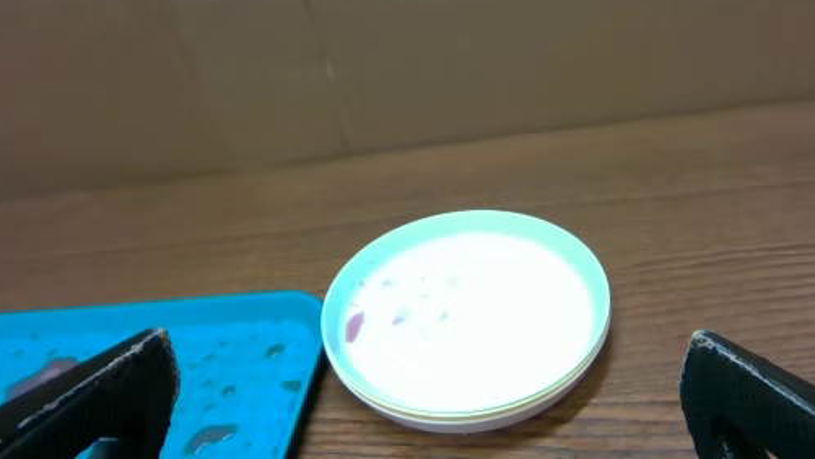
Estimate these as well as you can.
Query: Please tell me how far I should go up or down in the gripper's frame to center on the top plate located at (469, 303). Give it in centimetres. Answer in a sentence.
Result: It's 16.6 cm down.
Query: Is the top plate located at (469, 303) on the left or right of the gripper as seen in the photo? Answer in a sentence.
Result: I'm going with right.
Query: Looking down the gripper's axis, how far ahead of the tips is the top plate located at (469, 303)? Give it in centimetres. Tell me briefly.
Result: 21.8 cm more.
